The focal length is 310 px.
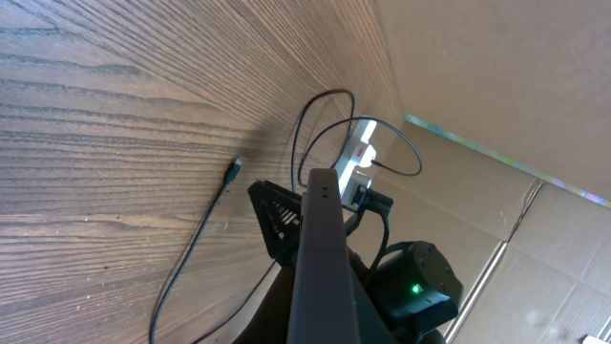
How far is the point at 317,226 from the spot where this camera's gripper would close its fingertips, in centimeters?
1.7

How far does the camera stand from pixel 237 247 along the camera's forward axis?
1.561 ft

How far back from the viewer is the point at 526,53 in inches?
16.95

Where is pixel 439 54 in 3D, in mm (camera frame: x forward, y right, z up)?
(551, 238, 210)

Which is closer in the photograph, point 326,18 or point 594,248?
point 326,18

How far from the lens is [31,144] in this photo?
7.43 inches

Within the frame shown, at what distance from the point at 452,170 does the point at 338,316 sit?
3.407ft

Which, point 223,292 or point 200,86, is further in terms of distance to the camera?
point 223,292

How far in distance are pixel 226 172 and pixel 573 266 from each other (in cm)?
98.6

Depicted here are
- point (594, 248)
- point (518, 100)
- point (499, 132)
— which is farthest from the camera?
point (594, 248)

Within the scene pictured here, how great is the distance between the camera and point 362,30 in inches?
19.24

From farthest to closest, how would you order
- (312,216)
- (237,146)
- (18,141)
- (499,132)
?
1. (499,132)
2. (237,146)
3. (18,141)
4. (312,216)

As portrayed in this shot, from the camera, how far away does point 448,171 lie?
100.1 cm

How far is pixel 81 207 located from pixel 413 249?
11.16 inches

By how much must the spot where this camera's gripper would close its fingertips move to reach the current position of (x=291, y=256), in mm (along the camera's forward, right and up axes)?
(229, -14, -54)

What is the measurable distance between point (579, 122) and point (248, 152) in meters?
0.563

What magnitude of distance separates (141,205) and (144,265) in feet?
0.257

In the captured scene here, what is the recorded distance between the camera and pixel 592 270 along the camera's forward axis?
82.4 centimetres

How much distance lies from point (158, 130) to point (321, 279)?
0.763ft

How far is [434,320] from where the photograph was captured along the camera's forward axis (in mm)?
290

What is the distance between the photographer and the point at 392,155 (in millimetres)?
1075

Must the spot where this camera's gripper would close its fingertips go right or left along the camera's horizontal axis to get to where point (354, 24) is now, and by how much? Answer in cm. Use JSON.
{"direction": "right", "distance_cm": 7.3}

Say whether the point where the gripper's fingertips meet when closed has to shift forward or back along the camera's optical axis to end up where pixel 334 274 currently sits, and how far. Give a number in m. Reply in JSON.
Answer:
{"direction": "back", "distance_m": 0.018}

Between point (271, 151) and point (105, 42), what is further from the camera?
point (271, 151)

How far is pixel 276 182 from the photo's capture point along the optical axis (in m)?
0.482

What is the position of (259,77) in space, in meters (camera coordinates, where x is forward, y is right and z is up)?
(0.337, -0.051, 0.103)

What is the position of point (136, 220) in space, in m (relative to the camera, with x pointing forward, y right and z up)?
(0.285, -0.157, -0.044)
